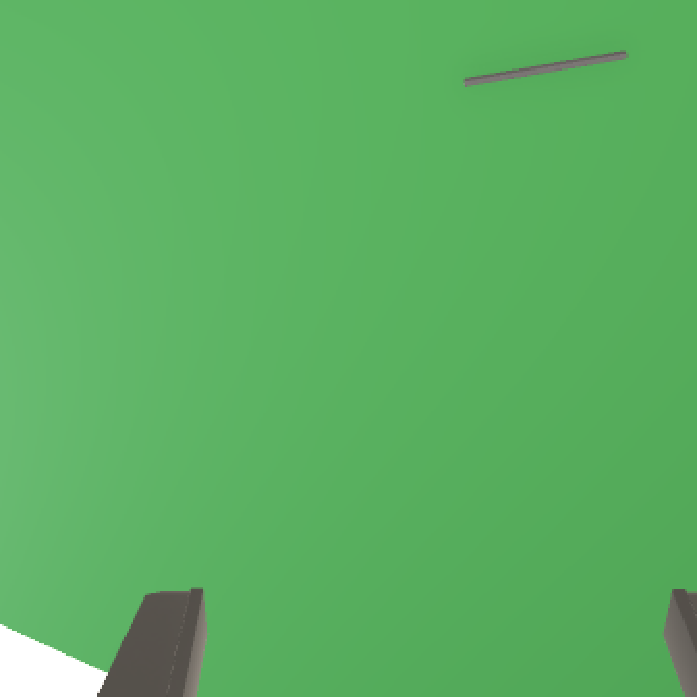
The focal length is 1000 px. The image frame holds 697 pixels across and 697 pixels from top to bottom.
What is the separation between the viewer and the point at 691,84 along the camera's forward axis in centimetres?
40.0

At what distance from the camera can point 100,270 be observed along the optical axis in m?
0.45

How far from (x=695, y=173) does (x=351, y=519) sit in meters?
0.23

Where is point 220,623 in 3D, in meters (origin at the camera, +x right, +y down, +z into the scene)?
(-0.069, 0.149, 0.542)

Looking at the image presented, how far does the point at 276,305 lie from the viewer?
452 mm

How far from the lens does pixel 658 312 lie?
44.7 cm

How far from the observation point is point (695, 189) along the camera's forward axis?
0.42 m

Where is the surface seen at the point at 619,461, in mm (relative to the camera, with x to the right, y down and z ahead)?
(132, 55, 485)

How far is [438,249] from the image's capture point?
0.44m

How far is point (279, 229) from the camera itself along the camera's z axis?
43.5 cm

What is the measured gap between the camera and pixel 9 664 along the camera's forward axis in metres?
1.72

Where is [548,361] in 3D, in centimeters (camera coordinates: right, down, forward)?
(9.3, 0.6, 46.1)

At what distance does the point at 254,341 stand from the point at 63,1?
161mm

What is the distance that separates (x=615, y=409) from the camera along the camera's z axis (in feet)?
1.55
